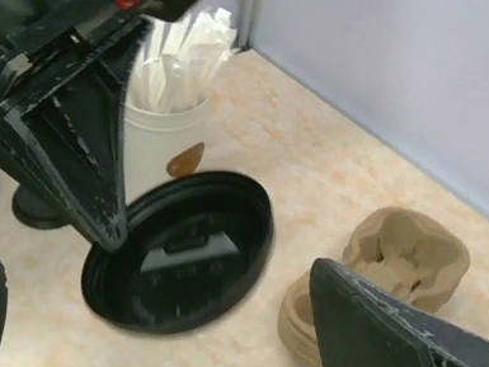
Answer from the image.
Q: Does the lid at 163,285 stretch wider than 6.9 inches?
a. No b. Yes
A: a.
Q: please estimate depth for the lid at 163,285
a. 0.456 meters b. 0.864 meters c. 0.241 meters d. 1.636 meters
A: c.
